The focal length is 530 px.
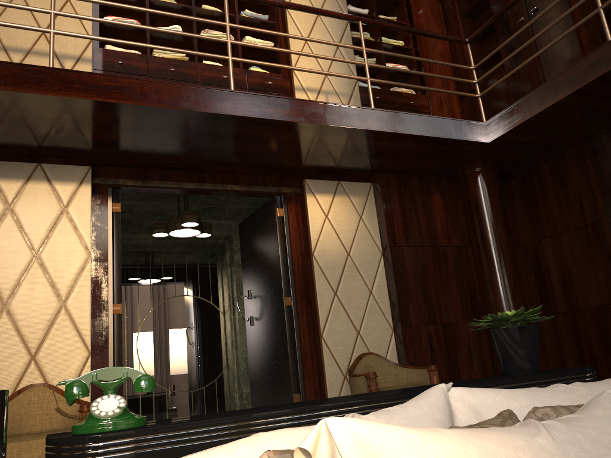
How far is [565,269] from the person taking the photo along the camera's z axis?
4.16m

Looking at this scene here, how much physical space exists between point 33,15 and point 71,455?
3402mm

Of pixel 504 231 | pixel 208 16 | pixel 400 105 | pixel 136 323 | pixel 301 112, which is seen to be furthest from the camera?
pixel 136 323

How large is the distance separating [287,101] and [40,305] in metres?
1.87

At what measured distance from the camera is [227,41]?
10.6 feet

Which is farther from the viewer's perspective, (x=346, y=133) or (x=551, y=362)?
(x=551, y=362)

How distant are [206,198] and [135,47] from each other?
1343 mm

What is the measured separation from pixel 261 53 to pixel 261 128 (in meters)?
1.45

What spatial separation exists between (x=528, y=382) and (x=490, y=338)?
2613 mm

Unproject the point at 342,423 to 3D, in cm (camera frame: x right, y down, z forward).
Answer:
(4, 24, 64)

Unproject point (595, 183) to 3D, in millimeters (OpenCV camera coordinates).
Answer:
(2162, -340, 3941)

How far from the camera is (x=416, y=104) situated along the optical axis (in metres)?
4.77

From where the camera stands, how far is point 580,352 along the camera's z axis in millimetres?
4034

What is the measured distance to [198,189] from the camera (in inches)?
149

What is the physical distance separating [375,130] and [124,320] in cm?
307

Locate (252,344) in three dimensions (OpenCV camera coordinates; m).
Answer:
(-0.44, 0.95, 4.33)

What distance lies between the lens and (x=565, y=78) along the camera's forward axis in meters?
3.26

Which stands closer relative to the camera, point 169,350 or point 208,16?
point 208,16

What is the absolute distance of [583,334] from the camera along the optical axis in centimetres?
401

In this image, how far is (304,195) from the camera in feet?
13.1

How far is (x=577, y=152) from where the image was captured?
4.08m

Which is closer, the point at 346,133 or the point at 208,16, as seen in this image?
the point at 346,133

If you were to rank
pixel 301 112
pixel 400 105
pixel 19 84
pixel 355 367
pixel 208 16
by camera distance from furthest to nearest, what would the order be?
pixel 400 105 → pixel 208 16 → pixel 355 367 → pixel 301 112 → pixel 19 84
